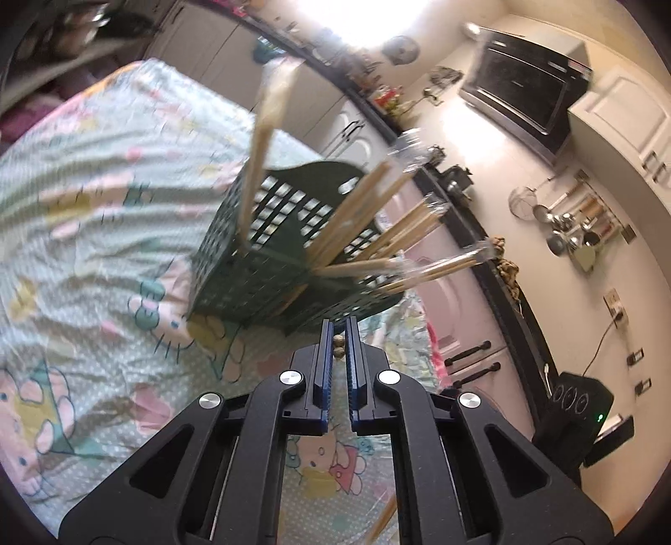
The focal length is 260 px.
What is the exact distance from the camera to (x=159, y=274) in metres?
0.194

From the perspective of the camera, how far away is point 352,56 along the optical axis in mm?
1505

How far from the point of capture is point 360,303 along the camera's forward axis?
9.78 inches

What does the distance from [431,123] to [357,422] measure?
194.3cm

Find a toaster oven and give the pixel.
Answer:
(524, 92)

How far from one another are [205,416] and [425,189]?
82.2 centimetres

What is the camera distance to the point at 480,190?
3.845ft

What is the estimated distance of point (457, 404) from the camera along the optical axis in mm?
63

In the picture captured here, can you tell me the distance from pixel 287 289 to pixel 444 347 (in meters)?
0.535

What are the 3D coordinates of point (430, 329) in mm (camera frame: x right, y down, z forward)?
(207, 134, 520)

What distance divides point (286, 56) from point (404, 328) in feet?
4.955

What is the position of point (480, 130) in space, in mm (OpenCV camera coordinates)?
(887, -834, 1233)

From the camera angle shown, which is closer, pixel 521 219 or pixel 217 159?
pixel 217 159

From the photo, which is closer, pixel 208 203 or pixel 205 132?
pixel 208 203

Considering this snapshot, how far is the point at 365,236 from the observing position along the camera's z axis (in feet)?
0.903

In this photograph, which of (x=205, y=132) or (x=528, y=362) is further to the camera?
(x=528, y=362)

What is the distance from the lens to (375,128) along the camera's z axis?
1.062 metres

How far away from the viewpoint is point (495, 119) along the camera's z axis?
111.1cm

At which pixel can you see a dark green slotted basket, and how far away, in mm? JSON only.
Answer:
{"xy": [269, 273], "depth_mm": 176}

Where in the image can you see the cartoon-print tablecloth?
[105, 189]
